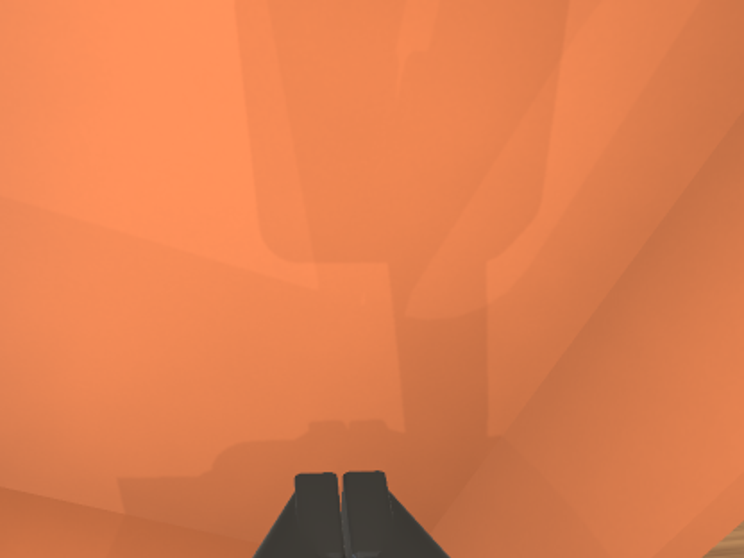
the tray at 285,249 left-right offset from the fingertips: 8 mm to the left
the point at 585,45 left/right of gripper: right
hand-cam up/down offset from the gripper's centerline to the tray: 37 mm up
